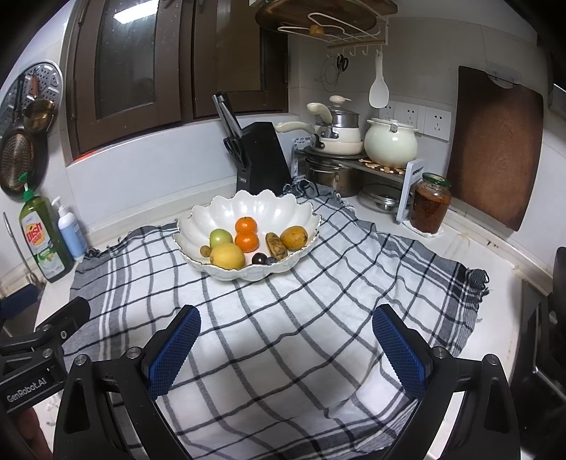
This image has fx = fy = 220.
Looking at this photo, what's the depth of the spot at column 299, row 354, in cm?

25.5cm.

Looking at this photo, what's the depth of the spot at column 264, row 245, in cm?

44.1cm.

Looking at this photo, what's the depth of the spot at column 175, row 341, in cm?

8.0cm.

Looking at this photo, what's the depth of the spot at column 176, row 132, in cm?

49.6cm.

